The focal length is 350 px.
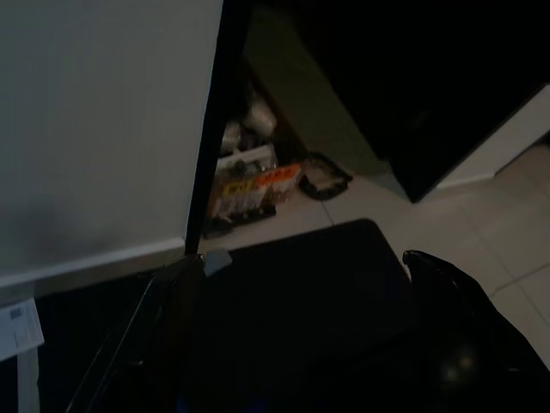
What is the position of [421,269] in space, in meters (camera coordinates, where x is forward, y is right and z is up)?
(0.101, 0.043, -0.019)

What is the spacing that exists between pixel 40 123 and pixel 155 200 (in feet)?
0.773

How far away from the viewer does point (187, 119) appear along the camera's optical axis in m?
0.483

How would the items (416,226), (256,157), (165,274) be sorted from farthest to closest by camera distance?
(416,226)
(256,157)
(165,274)

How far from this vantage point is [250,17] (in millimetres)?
383

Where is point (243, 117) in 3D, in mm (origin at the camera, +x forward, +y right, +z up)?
(935, -82, 233)

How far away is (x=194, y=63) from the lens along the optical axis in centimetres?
41.2

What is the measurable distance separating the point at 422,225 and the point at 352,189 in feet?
0.825

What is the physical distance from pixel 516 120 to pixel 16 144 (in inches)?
42.20

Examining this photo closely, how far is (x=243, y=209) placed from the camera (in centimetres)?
91.5

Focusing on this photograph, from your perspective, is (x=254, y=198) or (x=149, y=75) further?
(x=254, y=198)

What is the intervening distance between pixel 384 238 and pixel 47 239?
820 millimetres

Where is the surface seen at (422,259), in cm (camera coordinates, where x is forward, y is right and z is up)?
(10.1, 4.4, -1.6)

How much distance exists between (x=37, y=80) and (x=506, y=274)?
1281mm

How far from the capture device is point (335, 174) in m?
1.109

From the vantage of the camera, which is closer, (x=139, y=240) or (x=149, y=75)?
(x=149, y=75)

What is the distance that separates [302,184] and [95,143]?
2.184 ft

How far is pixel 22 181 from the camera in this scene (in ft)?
1.502

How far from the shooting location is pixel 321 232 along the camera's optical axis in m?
0.962

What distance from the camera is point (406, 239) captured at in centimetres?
105.2

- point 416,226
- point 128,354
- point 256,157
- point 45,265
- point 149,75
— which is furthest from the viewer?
point 416,226

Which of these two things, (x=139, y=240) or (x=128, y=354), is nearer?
(x=128, y=354)

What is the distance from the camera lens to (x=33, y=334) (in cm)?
65.4
